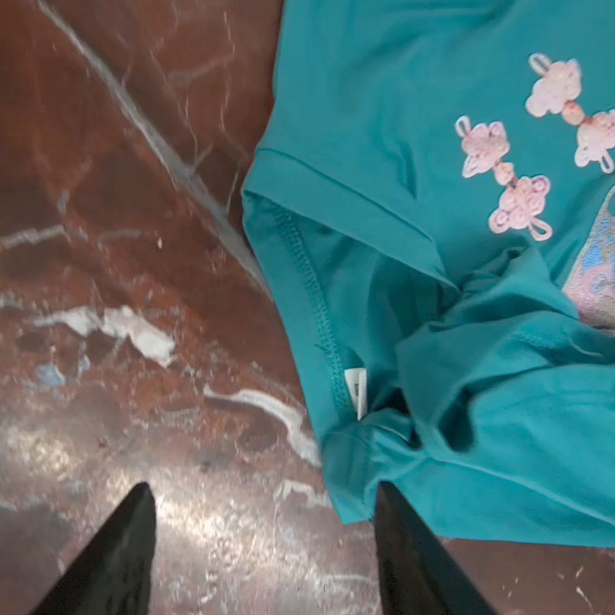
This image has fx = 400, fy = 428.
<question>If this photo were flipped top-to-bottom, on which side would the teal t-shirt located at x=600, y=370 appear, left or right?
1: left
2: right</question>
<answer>2: right</answer>
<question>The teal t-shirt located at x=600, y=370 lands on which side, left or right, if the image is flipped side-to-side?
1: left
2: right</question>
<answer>1: left</answer>
